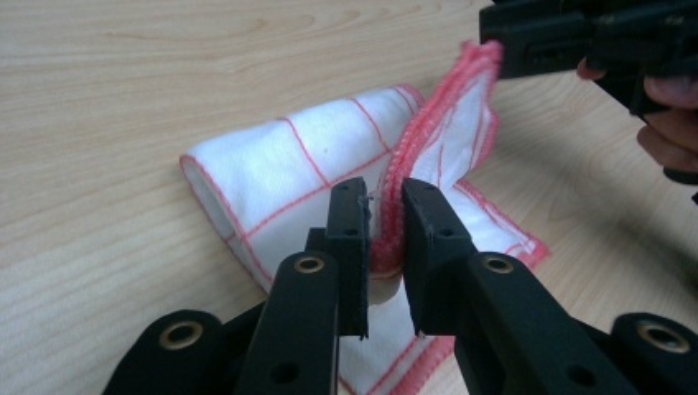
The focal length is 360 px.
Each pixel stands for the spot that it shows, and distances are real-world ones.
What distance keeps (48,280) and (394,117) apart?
6.51 inches

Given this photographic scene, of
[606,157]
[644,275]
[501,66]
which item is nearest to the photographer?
[501,66]

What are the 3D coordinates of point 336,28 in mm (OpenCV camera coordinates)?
(-10, -131, 276)

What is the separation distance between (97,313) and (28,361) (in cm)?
2.0

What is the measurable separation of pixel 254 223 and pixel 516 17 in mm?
158

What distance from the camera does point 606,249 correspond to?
22.5 centimetres

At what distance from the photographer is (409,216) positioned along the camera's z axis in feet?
0.307

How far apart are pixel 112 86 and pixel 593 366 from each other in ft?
0.700

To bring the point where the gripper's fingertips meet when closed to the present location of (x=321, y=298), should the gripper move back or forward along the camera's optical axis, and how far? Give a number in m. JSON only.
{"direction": "back", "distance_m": 0.051}

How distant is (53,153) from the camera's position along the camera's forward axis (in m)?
0.147

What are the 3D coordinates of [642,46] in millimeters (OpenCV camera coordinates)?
(117, -60, 141)

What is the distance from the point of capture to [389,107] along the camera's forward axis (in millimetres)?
198

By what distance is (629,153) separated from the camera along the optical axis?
312mm

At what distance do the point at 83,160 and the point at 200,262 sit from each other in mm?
68

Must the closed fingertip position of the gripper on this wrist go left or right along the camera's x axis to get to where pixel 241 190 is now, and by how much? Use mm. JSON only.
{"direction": "left", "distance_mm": 51}

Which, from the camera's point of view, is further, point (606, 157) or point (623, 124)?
point (623, 124)

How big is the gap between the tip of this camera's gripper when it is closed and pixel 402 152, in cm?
2.3

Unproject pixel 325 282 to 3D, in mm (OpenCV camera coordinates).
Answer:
(-5, 16, 67)

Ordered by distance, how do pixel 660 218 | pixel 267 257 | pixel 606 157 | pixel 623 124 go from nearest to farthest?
pixel 267 257 < pixel 660 218 < pixel 606 157 < pixel 623 124

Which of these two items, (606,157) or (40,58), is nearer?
(40,58)

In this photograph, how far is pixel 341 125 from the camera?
7.01 inches

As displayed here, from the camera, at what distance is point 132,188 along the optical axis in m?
0.149

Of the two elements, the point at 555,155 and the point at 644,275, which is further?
the point at 555,155

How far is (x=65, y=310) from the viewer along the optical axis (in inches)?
4.64

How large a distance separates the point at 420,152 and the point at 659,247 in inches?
9.13

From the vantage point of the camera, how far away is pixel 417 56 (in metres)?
0.291

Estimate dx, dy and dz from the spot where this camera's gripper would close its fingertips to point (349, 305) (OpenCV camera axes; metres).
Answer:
(-0.009, 0.016, -0.037)
